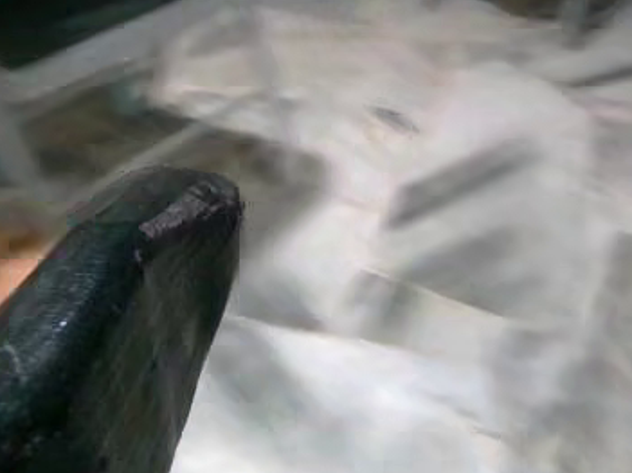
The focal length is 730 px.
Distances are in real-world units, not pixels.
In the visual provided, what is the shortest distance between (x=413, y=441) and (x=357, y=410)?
0.082 metres

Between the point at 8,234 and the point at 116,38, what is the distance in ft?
0.890

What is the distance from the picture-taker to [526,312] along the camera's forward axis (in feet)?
3.416

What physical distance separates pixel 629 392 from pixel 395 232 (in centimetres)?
42.9

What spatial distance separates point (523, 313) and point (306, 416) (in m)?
0.337

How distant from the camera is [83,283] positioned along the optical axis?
0.070 meters

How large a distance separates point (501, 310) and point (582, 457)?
239mm

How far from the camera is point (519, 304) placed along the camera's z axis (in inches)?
41.35

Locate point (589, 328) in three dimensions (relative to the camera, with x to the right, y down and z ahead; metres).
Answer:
(0.387, 0.131, 1.010)

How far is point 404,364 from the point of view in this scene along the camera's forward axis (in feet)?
3.271

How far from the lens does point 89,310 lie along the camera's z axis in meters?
0.068

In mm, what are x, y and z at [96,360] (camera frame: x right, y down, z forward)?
(-18, 10, 67)

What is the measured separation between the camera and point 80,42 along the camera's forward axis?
35.74 inches

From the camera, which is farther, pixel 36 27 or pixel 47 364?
pixel 36 27

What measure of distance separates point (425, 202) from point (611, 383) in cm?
43.0

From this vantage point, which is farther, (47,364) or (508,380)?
(508,380)

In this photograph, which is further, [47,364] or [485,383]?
[485,383]

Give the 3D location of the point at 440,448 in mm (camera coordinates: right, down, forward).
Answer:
(153, 257, 906)

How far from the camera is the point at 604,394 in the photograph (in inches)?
36.80

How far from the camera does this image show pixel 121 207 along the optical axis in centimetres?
8.5

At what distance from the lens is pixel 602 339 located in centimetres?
99.6
